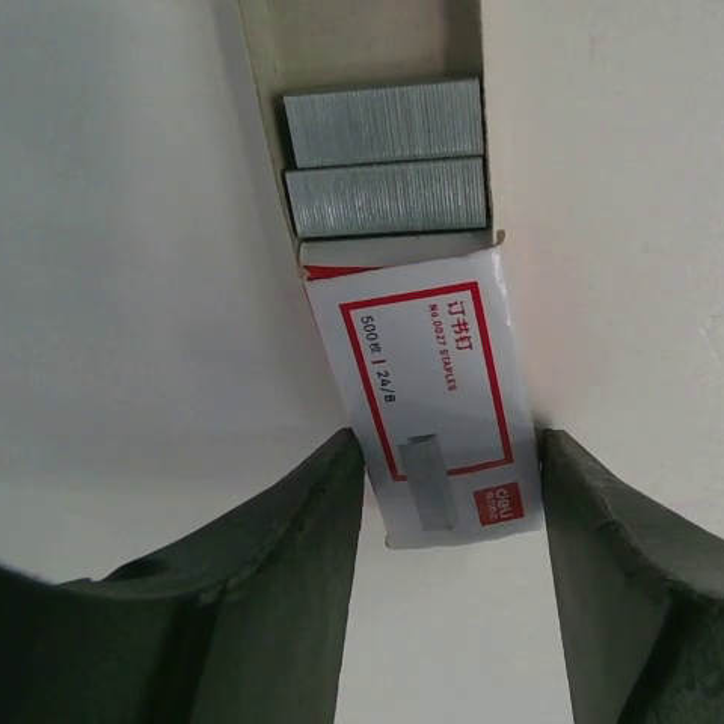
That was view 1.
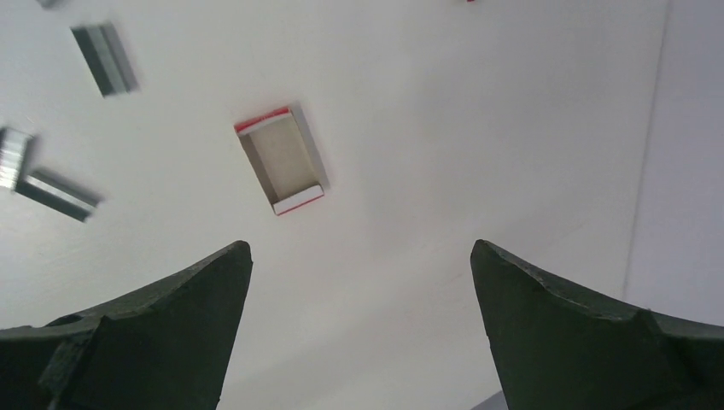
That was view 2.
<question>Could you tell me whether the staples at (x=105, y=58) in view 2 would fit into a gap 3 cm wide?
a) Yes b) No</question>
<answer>a) Yes</answer>
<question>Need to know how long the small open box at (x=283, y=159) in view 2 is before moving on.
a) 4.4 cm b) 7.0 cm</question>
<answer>b) 7.0 cm</answer>
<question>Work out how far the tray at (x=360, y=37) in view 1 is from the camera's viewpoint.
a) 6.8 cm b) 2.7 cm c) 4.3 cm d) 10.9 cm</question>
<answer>d) 10.9 cm</answer>
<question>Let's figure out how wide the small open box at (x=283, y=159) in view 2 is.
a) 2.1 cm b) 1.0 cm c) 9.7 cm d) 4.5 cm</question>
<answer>d) 4.5 cm</answer>
